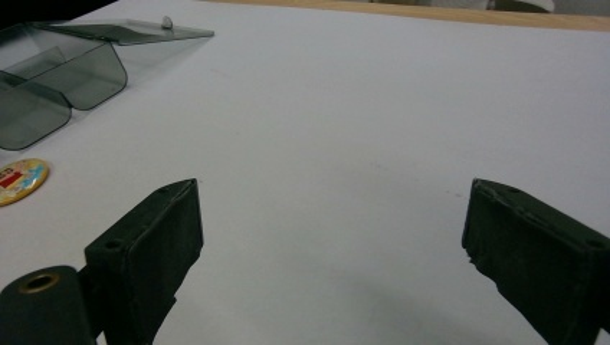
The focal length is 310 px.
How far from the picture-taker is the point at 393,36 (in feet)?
1.055

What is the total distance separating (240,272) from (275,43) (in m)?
0.269

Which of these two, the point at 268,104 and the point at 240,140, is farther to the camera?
the point at 268,104

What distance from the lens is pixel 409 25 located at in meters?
0.339

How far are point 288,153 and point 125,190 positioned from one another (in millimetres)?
110

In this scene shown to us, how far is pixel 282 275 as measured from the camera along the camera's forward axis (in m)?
0.149

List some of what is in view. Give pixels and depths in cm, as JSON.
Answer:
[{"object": "box", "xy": [51, 79], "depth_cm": 25.2}, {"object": "badge", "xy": [17, 178], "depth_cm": 21.7}]

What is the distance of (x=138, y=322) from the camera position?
6.2 centimetres

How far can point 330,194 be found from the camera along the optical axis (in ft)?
0.592

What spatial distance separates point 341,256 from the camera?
152 millimetres

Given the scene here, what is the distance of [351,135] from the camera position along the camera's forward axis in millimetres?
216

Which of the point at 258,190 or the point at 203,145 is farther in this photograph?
the point at 203,145

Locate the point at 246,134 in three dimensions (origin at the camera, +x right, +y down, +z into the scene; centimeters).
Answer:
(-4.3, -2.8, 23.1)

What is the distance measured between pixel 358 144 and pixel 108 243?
16.8cm

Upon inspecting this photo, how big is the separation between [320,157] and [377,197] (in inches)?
1.91

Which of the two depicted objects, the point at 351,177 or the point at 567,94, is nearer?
the point at 351,177

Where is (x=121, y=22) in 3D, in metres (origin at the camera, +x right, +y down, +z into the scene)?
(-0.275, -0.226, 0.466)

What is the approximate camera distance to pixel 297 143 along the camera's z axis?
0.217 meters
